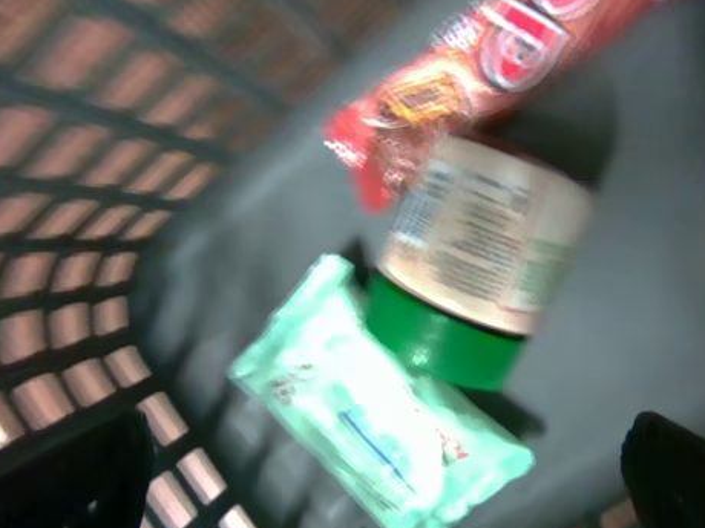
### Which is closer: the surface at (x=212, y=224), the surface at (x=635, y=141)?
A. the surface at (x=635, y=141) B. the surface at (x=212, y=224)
A

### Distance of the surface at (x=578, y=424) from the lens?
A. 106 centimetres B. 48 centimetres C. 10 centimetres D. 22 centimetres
D

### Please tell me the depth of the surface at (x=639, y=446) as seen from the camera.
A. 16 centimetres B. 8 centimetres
B

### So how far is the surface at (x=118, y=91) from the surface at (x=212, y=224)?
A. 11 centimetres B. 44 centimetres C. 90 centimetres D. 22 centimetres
A

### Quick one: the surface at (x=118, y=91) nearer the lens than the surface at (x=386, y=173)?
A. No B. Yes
B

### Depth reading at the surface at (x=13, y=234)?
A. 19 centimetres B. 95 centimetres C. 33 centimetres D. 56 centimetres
A

